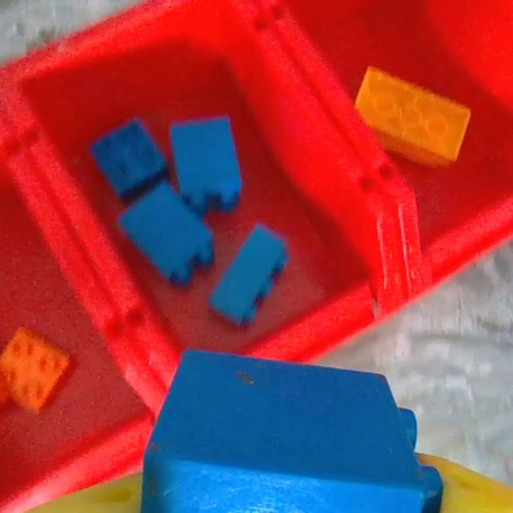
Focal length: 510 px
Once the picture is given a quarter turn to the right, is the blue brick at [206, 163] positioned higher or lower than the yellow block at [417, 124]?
higher
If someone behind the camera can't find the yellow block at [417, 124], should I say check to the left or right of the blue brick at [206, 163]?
right
